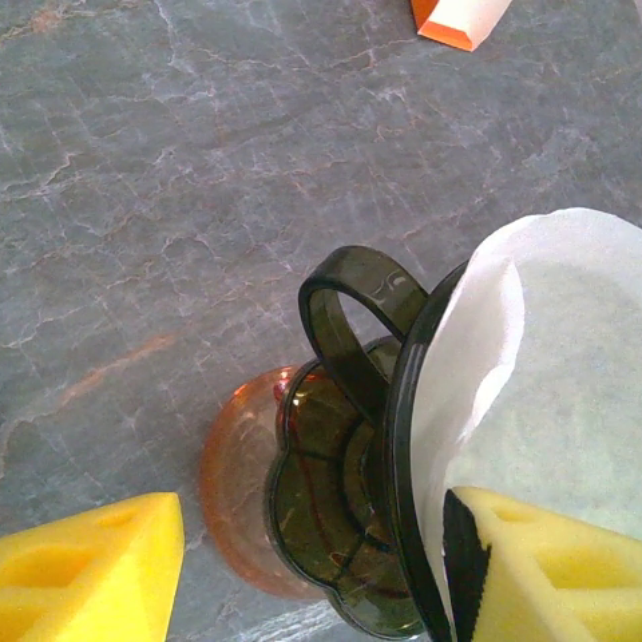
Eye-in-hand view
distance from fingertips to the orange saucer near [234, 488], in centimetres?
15.4cm
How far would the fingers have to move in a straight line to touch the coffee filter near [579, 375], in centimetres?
8.6cm
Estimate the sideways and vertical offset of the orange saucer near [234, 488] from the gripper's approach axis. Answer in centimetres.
Left 3.5cm; down 9.9cm
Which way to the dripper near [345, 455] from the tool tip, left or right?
Right
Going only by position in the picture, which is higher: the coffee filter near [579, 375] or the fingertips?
The coffee filter near [579, 375]
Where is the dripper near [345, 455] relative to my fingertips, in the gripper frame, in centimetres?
Right 1.1cm; down 4.2cm; forward 6.6cm
